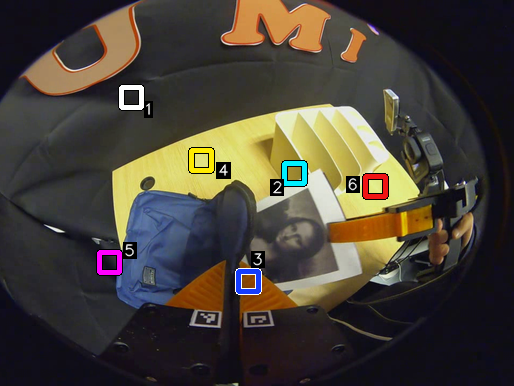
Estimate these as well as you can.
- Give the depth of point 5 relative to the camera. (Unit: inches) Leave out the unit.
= 19.6
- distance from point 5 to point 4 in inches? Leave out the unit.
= 26.7
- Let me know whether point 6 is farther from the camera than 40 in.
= Nope
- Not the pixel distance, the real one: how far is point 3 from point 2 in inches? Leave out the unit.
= 14.8
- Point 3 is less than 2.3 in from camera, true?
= Nope
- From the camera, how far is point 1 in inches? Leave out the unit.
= 11.1
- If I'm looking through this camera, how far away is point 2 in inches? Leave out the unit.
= 17.4
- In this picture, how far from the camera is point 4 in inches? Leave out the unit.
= 21.7
